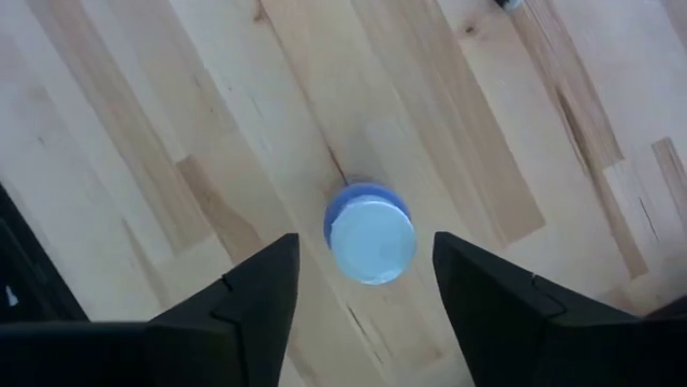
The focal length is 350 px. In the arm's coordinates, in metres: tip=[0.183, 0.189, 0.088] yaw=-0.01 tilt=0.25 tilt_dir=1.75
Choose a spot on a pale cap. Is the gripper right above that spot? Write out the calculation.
Pale cap: at (368, 239)
Going straight down, the gripper lands at: (373, 248)
Error right in the picture ≈ -0.002 m
Error up in the picture ≈ 0.003 m
Picture right, in the arm's axes = (cos(yaw), sin(yaw)) = (cos(-0.01), sin(-0.01)) = (1.000, -0.010)
Picture up, in the arm's axes = (-sin(yaw), cos(yaw)) = (0.010, 1.000)
Move = error right * picture right + error up * picture up = -0.002 * (1.000, -0.010) + 0.003 * (0.010, 1.000) = (-0.002, 0.003) m
New position = tip + move = (0.183, 0.189) + (-0.002, 0.003) = (0.181, 0.192) m
Length of the move = sqrt((-0.002)^2 + 0.003^2) = 0.004 m
Lined up (within 0.02 m)? 0.004 < 0.02, so yes
